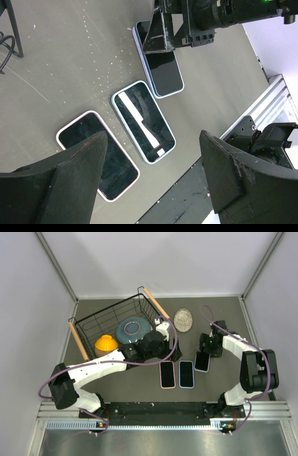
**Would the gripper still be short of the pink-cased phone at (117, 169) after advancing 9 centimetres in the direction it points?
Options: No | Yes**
No

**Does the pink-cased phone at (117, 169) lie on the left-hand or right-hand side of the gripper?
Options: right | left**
left

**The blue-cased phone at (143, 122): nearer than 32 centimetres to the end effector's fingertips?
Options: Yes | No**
Yes

